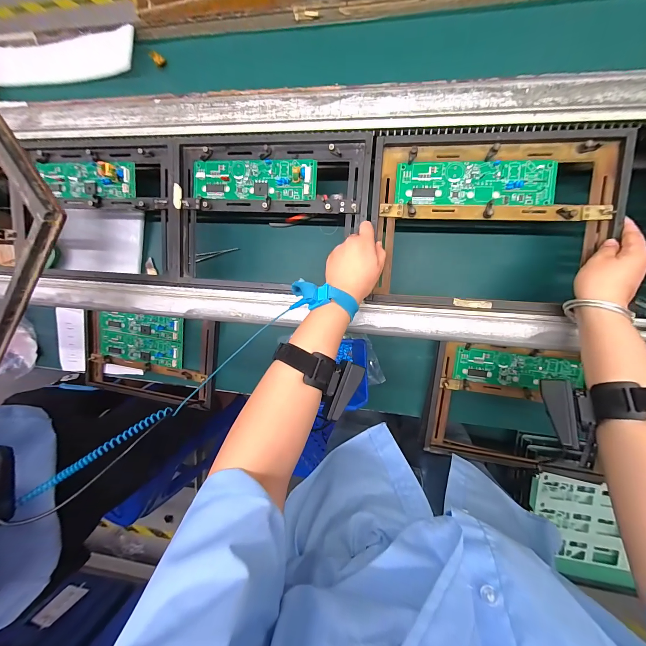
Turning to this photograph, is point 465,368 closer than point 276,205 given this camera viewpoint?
No

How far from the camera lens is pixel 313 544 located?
35.3 centimetres

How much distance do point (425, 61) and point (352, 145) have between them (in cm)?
30.7

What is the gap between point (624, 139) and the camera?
34.4cm

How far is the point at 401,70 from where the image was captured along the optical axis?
1.814 feet

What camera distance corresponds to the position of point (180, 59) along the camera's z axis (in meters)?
0.51

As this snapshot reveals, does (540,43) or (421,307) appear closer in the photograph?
(421,307)

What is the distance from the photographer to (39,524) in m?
0.40

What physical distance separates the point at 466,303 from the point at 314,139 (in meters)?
0.31

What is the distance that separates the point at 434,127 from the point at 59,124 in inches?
23.48

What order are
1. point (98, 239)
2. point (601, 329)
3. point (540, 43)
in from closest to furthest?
point (601, 329) → point (540, 43) → point (98, 239)

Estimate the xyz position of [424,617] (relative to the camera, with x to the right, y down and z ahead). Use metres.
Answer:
(0.055, 0.161, 0.160)

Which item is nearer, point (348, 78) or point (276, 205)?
point (276, 205)

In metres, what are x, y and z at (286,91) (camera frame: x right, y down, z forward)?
(-0.051, -0.326, 0.413)

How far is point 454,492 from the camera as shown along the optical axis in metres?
0.40

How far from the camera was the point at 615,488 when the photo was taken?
265 mm

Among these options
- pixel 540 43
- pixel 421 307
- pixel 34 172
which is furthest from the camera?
pixel 540 43

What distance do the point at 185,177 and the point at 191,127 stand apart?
72 millimetres

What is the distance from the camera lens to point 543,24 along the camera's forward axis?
454 mm

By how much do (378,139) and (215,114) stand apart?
24.3 cm

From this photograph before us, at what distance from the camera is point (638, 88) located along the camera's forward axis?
0.34 m

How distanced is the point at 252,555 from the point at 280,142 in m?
0.47

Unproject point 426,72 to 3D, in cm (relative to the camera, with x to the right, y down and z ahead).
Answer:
(19.5, -47.2, 55.1)
